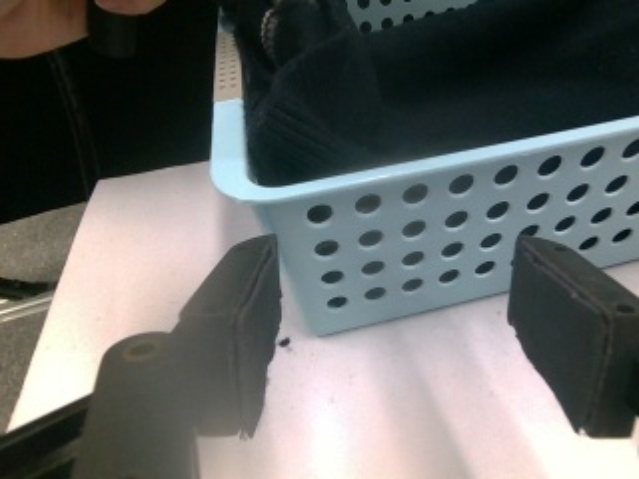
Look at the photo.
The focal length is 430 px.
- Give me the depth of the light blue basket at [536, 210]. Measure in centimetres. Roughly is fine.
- about 15 cm
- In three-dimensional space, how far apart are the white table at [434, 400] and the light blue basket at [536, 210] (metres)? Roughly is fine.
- about 0.08 m
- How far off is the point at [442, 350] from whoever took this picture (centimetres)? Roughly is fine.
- about 17 cm
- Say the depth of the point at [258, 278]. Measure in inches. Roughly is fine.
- about 3 in
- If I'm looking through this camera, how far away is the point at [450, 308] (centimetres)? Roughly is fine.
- about 18 cm
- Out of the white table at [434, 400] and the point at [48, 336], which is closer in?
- the white table at [434, 400]
